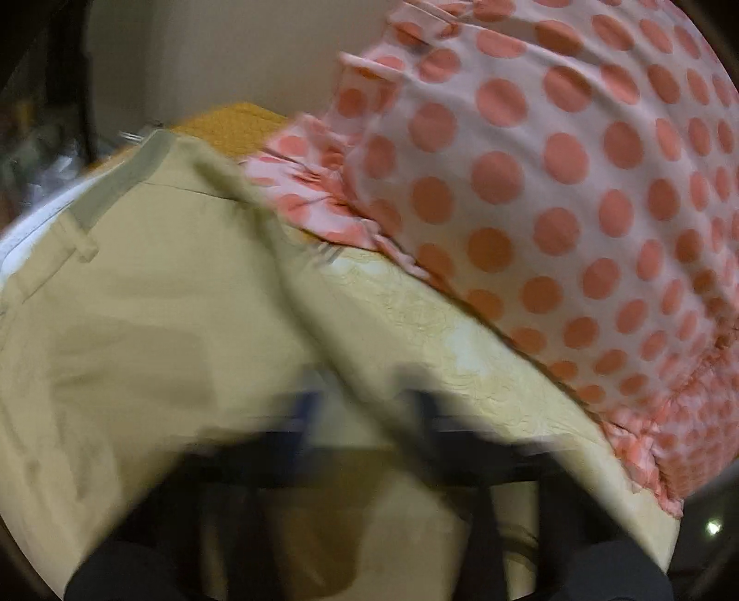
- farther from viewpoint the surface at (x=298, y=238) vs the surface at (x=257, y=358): the surface at (x=298, y=238)
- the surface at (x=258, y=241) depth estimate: 6.0 in
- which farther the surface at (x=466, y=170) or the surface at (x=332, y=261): the surface at (x=332, y=261)
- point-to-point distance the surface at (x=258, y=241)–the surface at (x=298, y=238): 1.0 in
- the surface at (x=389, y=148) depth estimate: 6.0 in
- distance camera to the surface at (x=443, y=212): 6.1 in
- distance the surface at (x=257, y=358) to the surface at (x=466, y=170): 5.6 in
